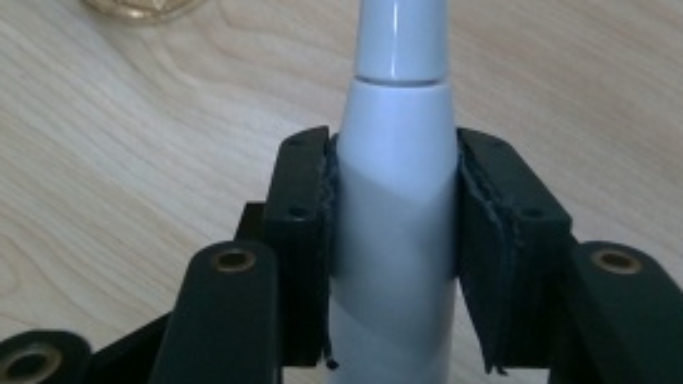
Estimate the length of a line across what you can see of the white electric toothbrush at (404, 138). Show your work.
Actual span ≈ 1.9 cm
Opposite edges: (339, 136), (455, 141)
Span in the image = √((455 − 339)² + (141 − 136)²) = 116 px
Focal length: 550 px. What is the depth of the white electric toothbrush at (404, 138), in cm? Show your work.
Distance = focal length × actual span ÷ span in the image = 550 × 1.9 ÷ 116 = 9.0 cm
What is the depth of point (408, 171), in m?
0.087
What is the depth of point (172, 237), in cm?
18.3
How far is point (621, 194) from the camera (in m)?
0.177
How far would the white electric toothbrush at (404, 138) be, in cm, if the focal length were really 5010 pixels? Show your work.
Distance = focal length × actual span ÷ span in the image = 5010 × 1.9 ÷ 116 = 82.1 cm
